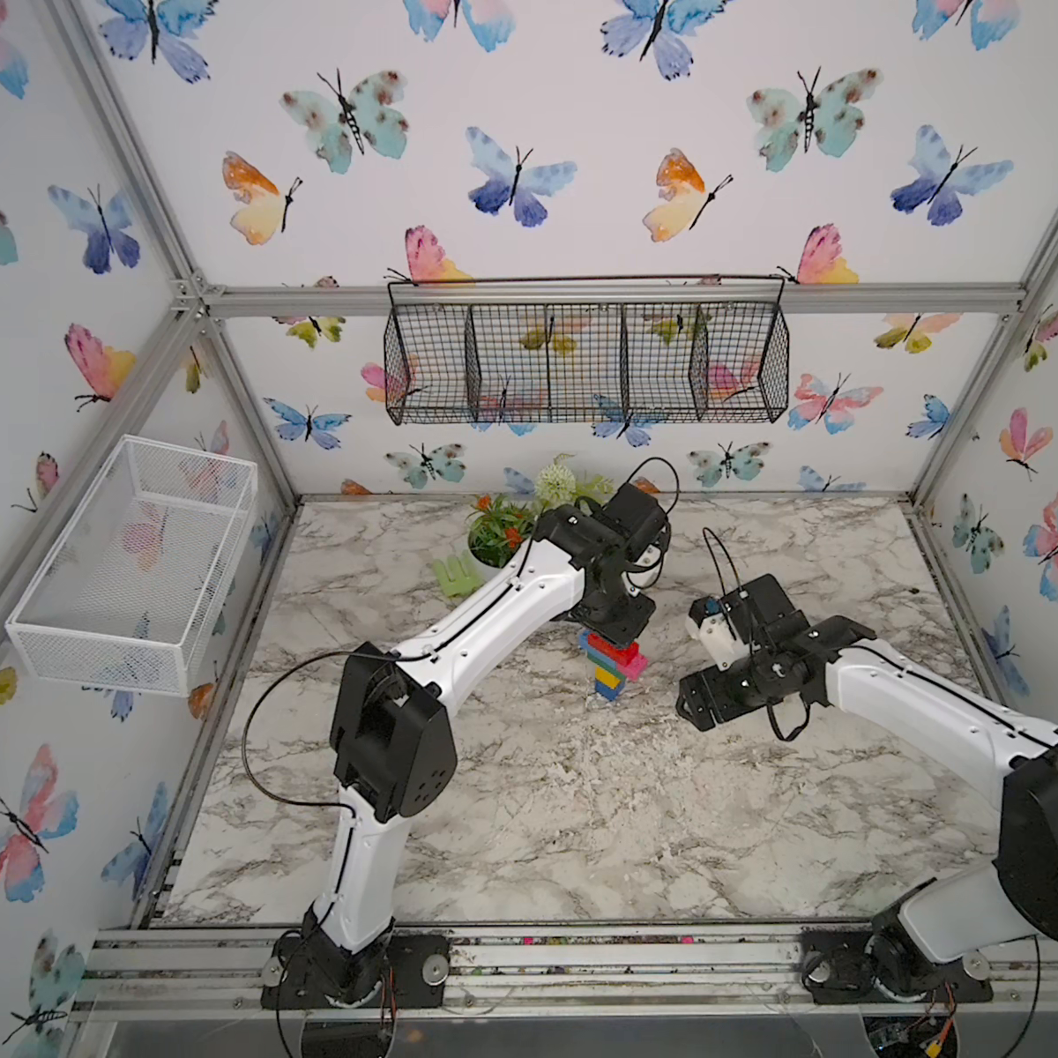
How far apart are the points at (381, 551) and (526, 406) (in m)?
0.357
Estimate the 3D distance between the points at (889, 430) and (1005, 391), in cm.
17.8
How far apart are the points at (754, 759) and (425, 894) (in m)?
0.464
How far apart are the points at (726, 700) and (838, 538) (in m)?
0.539
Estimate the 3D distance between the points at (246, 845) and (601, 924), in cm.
46.2
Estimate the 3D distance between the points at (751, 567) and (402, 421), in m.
0.616
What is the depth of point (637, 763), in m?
0.912
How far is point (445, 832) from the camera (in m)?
0.860
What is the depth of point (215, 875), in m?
0.824
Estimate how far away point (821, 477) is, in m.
1.254
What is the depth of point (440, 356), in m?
1.006
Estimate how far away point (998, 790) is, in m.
0.474
